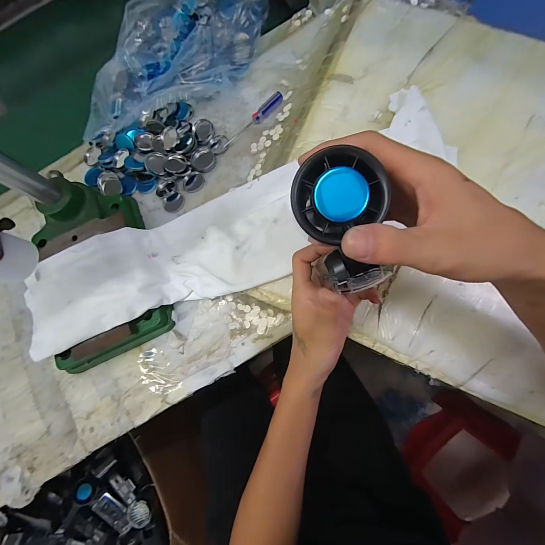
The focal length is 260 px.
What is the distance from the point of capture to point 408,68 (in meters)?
0.336

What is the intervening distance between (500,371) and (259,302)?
0.270 metres

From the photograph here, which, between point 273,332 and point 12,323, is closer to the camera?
point 273,332

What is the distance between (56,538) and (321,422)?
0.746m

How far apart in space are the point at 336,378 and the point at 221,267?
12.07 inches

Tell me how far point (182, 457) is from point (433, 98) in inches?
33.83

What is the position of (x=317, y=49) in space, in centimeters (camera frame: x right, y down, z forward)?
(6.3, -31.2, 37.2)

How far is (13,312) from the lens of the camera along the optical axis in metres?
0.377

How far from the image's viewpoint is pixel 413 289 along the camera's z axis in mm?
299

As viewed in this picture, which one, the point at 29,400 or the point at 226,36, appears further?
the point at 226,36

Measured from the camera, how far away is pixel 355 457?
418 mm

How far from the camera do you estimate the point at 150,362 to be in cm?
34.1

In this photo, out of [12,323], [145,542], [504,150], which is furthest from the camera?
[145,542]

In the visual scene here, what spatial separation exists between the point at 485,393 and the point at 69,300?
481mm

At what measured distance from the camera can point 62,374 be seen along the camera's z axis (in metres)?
0.353

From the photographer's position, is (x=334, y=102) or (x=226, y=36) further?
(x=226, y=36)

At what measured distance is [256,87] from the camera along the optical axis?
395 millimetres

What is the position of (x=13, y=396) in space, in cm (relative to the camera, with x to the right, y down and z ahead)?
(-33.6, 16.1, 34.4)

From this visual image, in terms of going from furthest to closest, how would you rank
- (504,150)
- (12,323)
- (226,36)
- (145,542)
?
1. (145,542)
2. (226,36)
3. (12,323)
4. (504,150)

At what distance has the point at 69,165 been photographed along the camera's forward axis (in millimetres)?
431

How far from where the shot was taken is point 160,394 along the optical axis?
13.10 inches

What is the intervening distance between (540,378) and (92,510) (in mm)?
928

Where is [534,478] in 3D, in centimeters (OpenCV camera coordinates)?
(46.9, 37.0, 47.5)
